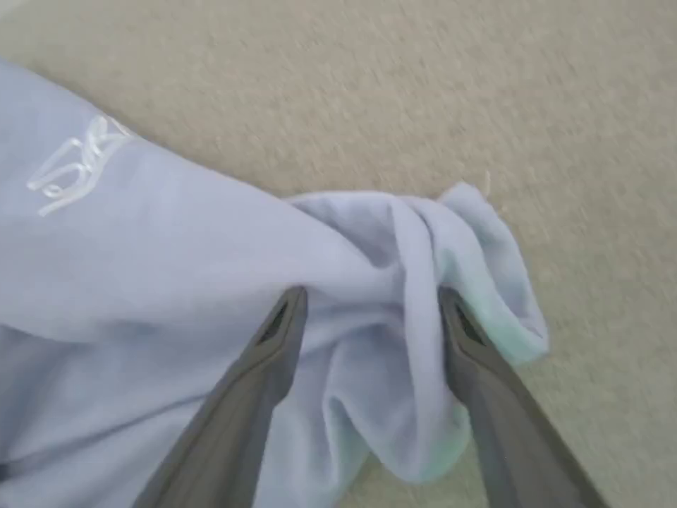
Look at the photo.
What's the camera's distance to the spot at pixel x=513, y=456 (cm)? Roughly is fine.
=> 6
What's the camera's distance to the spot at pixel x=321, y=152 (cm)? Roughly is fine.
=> 16
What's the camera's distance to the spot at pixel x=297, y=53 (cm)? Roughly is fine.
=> 18
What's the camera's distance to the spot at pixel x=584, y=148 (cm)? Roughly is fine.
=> 13
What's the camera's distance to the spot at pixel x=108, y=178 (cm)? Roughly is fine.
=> 16
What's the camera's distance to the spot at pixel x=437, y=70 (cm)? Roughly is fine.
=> 15
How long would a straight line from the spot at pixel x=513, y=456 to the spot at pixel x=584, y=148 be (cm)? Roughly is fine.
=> 12
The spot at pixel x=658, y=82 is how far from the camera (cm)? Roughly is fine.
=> 12
